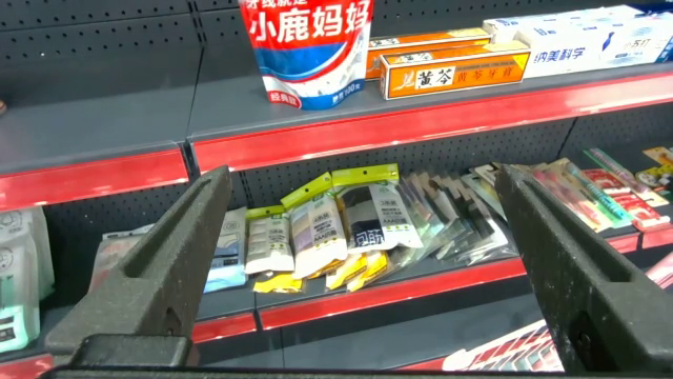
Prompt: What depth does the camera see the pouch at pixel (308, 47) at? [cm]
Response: Its depth is about 38 cm.

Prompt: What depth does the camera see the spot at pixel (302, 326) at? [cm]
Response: Its depth is about 99 cm.

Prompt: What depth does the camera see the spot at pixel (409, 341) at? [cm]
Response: Its depth is about 98 cm.

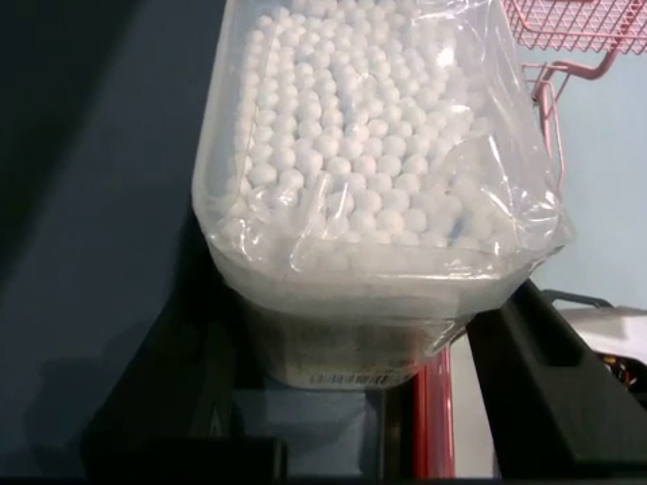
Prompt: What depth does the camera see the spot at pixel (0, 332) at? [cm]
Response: Its depth is about 14 cm.

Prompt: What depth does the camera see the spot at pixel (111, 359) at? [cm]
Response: Its depth is about 14 cm.

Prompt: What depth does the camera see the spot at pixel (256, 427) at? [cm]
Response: Its depth is about 13 cm.

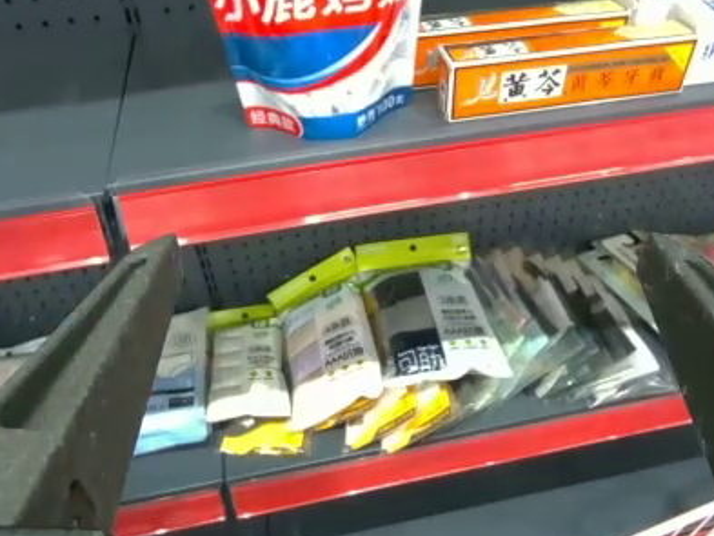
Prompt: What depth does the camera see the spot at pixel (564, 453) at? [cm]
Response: Its depth is about 100 cm.

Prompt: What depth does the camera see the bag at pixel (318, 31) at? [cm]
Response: Its depth is about 38 cm.

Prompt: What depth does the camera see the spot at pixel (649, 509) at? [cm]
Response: Its depth is about 99 cm.

